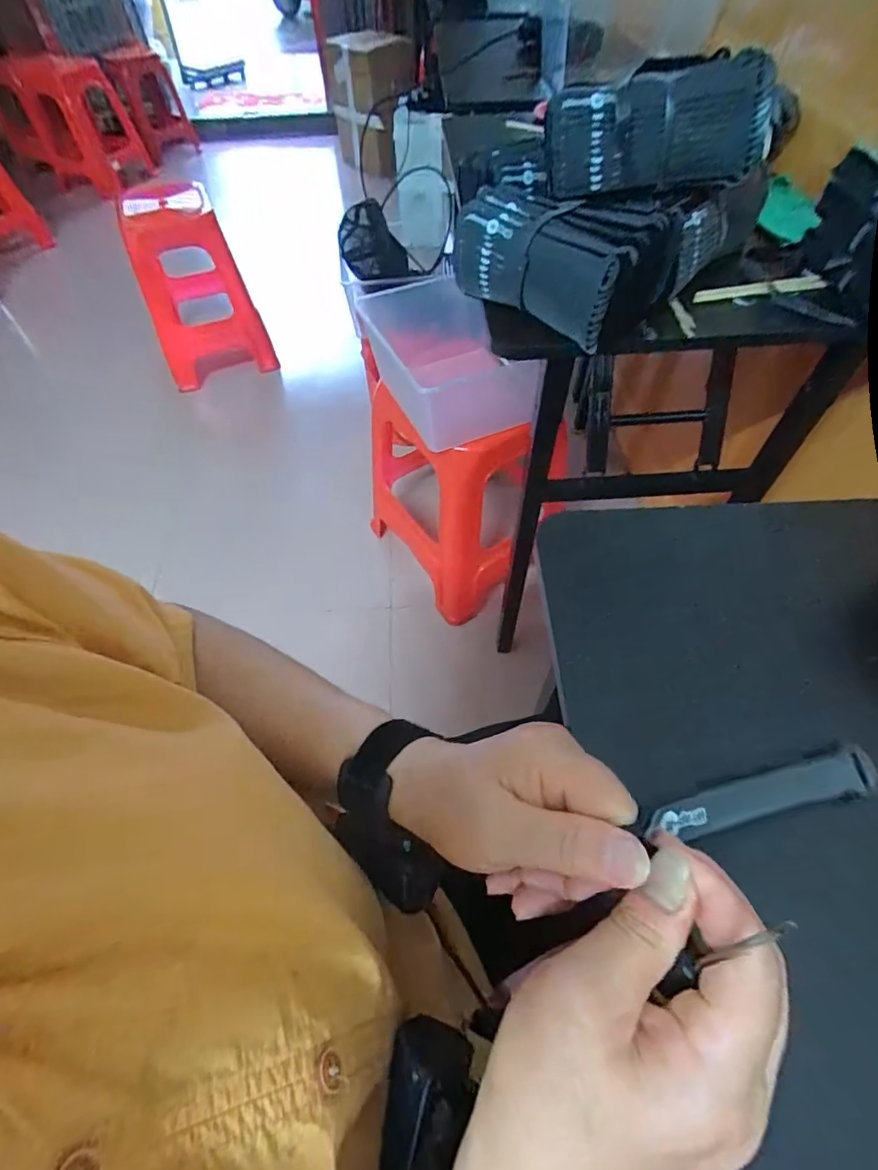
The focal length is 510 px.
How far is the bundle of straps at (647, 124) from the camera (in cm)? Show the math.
Opposite edges: (544, 146), (773, 105)
Physical size ~ 23.8 cm
Size in the image = sqrt((773 - 544)**2 + (146 - 105)**2) = 233 px
Depth = focal length * physical size / size in the image = 510 * 23.8 / 233 = 52.1 cm
